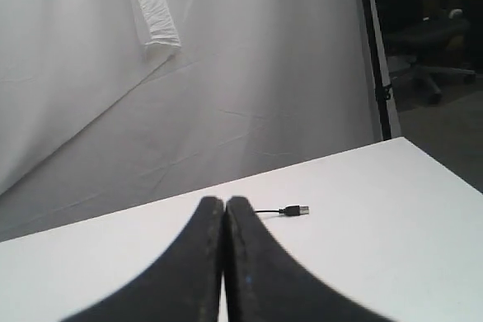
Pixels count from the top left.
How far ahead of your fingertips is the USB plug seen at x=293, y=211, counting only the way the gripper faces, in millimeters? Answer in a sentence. Along where the gripper points, the separation between its tips and the USB plug seen at x=293, y=211 is 352 mm.
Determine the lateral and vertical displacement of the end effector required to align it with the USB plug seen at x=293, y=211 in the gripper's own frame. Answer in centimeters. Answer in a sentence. To center the USB plug seen at x=293, y=211 on the tool axis, the gripper moves 9.9 cm to the right and 20.3 cm down.
